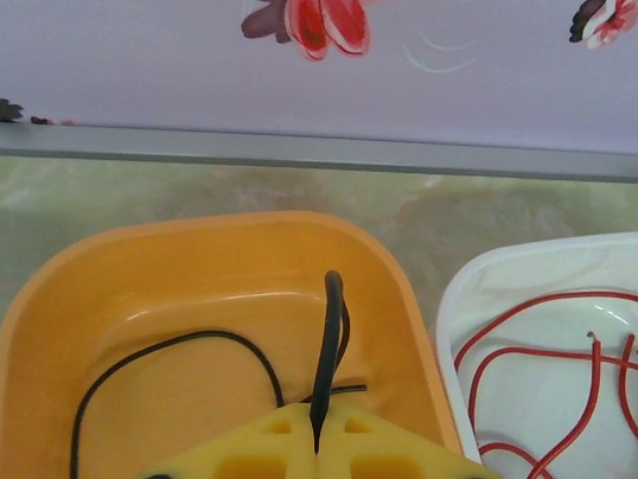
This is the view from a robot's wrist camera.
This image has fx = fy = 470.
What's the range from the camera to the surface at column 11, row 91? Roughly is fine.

The surface at column 11, row 91 sits about 11 inches away.

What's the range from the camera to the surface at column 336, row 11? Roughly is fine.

The surface at column 336, row 11 sits about 10 inches away.

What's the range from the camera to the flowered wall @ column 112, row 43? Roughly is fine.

The flowered wall @ column 112, row 43 sits about 10 inches away.

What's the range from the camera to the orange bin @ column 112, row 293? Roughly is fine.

The orange bin @ column 112, row 293 sits about 8 inches away.

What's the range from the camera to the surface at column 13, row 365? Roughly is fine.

The surface at column 13, row 365 sits about 7 inches away.

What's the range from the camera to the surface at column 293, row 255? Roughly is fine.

The surface at column 293, row 255 sits about 9 inches away.

